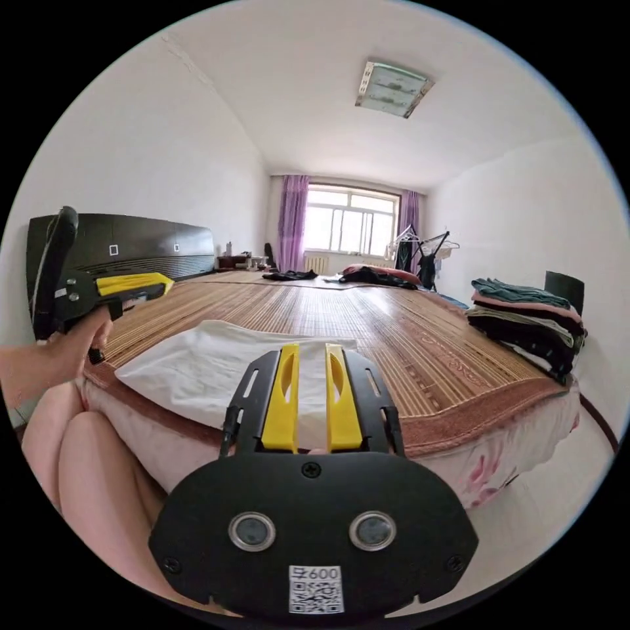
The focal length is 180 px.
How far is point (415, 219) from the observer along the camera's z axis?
3854mm

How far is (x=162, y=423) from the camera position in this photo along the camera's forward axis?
0.704 ft

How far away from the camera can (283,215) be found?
4271 mm

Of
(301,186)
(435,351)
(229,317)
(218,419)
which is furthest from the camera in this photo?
(301,186)

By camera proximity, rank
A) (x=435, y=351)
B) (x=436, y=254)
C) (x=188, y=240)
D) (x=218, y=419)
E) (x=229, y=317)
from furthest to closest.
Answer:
(x=436, y=254) → (x=188, y=240) → (x=229, y=317) → (x=435, y=351) → (x=218, y=419)

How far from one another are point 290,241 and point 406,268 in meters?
2.926

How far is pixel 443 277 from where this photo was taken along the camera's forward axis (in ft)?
10.710

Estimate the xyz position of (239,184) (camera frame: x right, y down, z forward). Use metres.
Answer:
(-1.463, -2.677, 2.776)

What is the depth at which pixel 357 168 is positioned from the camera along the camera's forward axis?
3.244 meters

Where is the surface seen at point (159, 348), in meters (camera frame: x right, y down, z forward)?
(-0.398, 0.061, 0.370)

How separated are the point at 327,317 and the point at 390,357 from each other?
0.343m

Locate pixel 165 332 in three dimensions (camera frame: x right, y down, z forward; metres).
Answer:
(-0.508, 0.025, 0.500)

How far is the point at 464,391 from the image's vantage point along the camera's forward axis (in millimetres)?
295

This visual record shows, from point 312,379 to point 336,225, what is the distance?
16.428 feet

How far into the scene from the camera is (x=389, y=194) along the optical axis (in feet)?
12.793

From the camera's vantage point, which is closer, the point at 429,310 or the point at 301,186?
the point at 429,310

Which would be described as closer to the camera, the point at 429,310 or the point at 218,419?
the point at 218,419

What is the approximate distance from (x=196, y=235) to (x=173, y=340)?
2.401 meters

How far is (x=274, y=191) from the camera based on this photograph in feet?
13.435

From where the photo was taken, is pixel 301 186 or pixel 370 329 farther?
pixel 301 186

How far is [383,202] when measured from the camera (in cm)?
415.2

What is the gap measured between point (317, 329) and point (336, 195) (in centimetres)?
498.0

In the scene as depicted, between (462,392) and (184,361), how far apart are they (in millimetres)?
587
